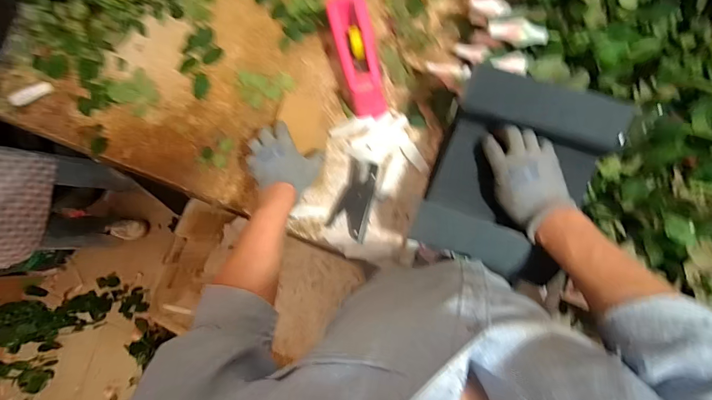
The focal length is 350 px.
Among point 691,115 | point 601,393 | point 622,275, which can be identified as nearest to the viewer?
point 601,393

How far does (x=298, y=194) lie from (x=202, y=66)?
0.415m

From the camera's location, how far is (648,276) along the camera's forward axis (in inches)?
14.18

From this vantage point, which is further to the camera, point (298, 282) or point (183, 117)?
point (298, 282)

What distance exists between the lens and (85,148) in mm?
759

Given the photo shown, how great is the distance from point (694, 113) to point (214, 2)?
0.927 m

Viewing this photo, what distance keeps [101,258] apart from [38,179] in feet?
1.892

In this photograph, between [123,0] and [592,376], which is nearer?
[592,376]

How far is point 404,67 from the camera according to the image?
68.6 cm

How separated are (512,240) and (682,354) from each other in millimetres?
217

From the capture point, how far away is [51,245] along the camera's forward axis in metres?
1.452

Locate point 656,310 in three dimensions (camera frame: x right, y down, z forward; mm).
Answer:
(285, 105, 331)

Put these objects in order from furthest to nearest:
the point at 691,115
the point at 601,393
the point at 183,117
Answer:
the point at 183,117 → the point at 691,115 → the point at 601,393

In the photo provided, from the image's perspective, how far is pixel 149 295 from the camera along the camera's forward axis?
1.144m

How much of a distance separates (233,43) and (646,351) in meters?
0.813

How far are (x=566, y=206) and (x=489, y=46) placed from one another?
1.114 ft

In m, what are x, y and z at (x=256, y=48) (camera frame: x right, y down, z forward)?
(-0.207, -0.314, 0.724)

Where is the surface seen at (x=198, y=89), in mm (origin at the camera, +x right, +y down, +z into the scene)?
(-335, -235, 740)

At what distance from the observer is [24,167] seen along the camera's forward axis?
1.071m

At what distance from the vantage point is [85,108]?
0.767 m

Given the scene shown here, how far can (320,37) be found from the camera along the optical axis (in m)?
0.712

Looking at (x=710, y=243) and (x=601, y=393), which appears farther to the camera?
(x=710, y=243)

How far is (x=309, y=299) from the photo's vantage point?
4.278 feet
